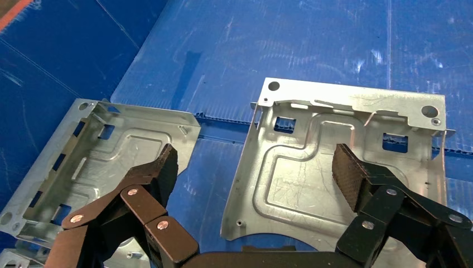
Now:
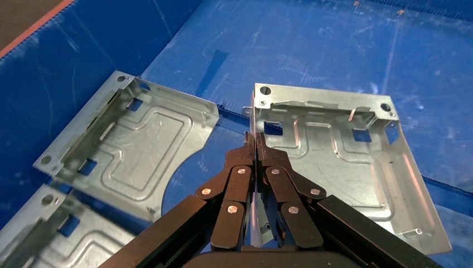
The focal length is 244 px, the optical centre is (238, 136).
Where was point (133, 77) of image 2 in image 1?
[96, 102]
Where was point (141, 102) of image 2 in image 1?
[113, 127]
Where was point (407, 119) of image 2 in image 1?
[426, 84]
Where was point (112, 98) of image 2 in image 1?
[80, 130]
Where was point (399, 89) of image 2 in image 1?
[407, 50]
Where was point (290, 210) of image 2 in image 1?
on the gripper
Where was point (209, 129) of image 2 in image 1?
[191, 143]
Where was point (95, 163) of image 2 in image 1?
[70, 208]
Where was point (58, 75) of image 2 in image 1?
[3, 117]
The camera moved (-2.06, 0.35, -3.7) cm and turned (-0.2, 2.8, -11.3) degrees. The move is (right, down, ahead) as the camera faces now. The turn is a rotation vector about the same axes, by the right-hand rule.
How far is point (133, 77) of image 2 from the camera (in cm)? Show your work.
Same point in image 1: (96, 102)
Lens distortion: small
Without the rotation = (96, 102) rotated by (0.2, -2.8, 11.3) degrees = (89, 71)
Shift in x = 89 - 133 = -44 px
Pixels from centre = 89 - 238 = -149 px
Depth = (focal length · move right - pixels from centre · move ahead) / shift = (244 · (-2.06) - (-149) · (-3.7)) / (-44) = (-502.64 - 551.3) / (-44) = -1053.94 / (-44) = 24.0 cm
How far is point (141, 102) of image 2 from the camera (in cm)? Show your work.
Same point in image 1: (113, 127)
Lens distortion: small
Without the rotation = (113, 127) rotated by (0.2, -2.8, 11.3) degrees = (102, 100)
Shift in x = 102 - 141 = -39 px
Pixels from centre = 102 - 238 = -136 px
Depth = (focal length · move right - pixels from centre · move ahead) / shift = (244 · (-2.06) - (-136) · (-3.7)) / (-39) = (-502.64 - 503.2) / (-39) = -1005.84 / (-39) = 25.8 cm
